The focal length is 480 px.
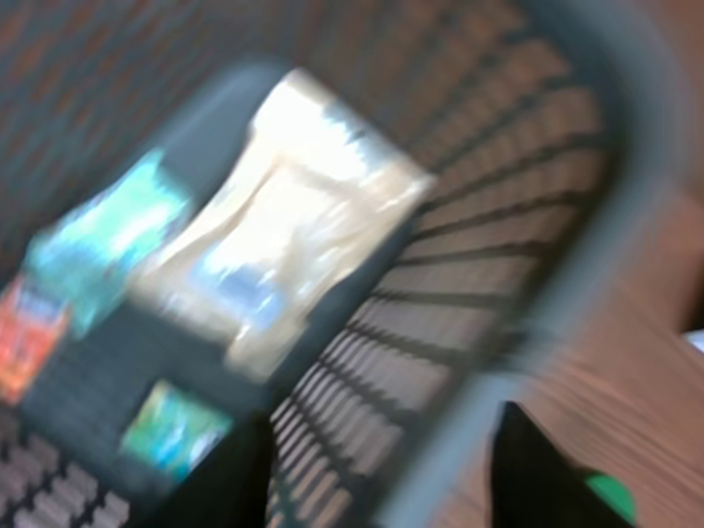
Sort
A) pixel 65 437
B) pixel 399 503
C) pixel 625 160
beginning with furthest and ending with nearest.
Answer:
pixel 65 437 → pixel 625 160 → pixel 399 503

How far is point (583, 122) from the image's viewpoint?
249 millimetres

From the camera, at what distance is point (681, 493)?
1.713 feet

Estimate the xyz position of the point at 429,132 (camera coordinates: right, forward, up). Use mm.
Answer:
(60, 366, 101)

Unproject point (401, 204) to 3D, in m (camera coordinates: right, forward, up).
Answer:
(0.044, 0.423, 0.053)

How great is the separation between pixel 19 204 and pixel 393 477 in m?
0.304

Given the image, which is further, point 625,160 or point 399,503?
point 625,160

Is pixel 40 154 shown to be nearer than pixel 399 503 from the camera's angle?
No

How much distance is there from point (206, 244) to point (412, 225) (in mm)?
177

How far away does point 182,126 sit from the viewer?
40.9cm

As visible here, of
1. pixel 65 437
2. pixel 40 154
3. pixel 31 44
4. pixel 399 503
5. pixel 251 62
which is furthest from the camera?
pixel 251 62

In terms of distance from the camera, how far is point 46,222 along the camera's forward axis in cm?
36.4

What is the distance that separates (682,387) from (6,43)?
0.677m

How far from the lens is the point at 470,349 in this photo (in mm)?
217

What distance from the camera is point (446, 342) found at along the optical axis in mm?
240

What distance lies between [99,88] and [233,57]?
0.435ft

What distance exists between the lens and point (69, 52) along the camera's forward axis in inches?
10.50

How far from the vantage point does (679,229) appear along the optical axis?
1.829 ft

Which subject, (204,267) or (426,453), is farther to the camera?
(204,267)

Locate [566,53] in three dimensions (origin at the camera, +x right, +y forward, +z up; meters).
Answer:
(0.109, 0.237, 0.107)

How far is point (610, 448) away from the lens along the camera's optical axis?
510 mm

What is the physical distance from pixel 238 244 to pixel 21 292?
159mm

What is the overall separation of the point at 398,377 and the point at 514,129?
17.0 centimetres
